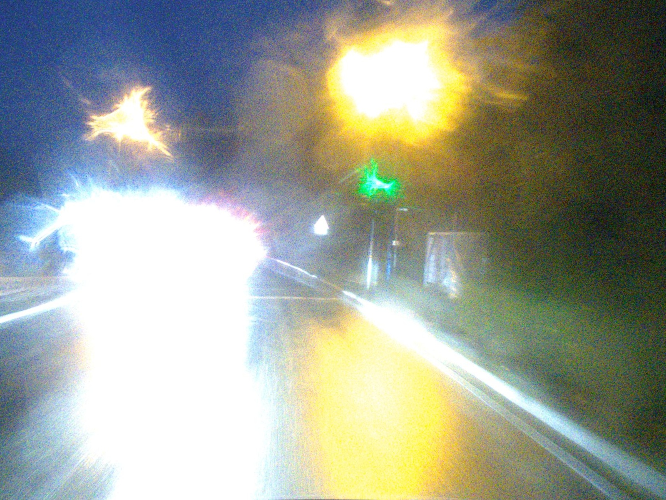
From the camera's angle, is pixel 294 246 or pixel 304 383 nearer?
pixel 304 383

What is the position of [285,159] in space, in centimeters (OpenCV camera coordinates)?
(-285, -522, 4056)

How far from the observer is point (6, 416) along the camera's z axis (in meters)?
5.87

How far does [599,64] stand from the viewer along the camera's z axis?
9.00m

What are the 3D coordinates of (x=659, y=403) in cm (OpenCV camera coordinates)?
(333, 148, 691)

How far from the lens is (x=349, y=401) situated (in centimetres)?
668

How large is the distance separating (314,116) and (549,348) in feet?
138

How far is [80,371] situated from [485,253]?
7574 millimetres

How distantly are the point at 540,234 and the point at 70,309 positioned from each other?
10627 mm

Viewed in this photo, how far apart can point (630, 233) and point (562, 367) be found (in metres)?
2.54

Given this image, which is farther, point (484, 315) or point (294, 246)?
point (294, 246)

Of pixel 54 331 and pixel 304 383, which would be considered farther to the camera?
pixel 54 331

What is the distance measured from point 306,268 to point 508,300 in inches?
1189

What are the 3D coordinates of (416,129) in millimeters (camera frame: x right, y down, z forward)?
(4695, -6421, 37733)

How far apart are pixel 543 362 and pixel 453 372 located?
1962mm

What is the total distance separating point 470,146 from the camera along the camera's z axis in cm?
3030

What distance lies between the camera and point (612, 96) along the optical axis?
704 centimetres

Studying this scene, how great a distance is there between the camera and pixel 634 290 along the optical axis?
6877 mm

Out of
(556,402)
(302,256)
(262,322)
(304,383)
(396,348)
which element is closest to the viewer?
(556,402)

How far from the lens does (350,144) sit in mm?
40684

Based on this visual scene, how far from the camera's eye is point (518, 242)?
11848 millimetres

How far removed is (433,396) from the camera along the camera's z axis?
6960 mm

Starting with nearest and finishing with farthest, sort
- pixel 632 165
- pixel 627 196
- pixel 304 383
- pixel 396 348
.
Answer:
pixel 632 165
pixel 304 383
pixel 627 196
pixel 396 348
